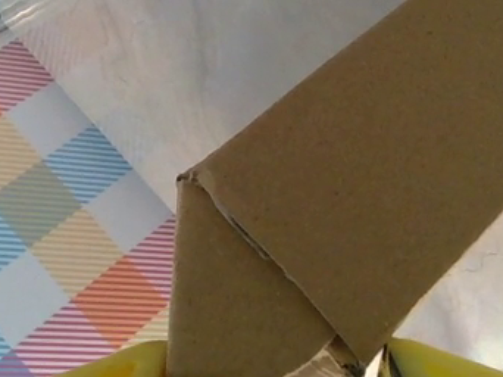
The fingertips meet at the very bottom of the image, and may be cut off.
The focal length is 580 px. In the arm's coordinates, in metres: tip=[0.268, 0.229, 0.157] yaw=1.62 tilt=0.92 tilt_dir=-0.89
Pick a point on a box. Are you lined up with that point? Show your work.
Box: at (331, 212)
Where the gripper would land if lowered straight down: (277, 370)
Error right in the picture ≈ -0.008 m, ignoring height (the point only appears right of the landing spot because of the viewpoint)
Error up in the picture ≈ 0.016 m
Picture right, in the arm's axes = (cos(yaw), sin(yaw)) = (cos(1.62), sin(1.62)) = (-0.049, 0.999)
Picture up, in the arm's axes = (-sin(yaw), cos(yaw)) = (-0.999, -0.049)
Move = error right × picture right + error up × picture up = -0.008 × (-0.049, 0.999) + 0.016 × (-0.999, -0.049) = (-0.016, -0.009) m
Goal = tip + move = (0.268, 0.229) + (-0.016, -0.009) = (0.252, 0.220) m
Length of the move = √((-0.016)² + (-0.009)²) = 0.018 m
Lined up (within 0.02 m)? 0.018 < 0.02, so yes
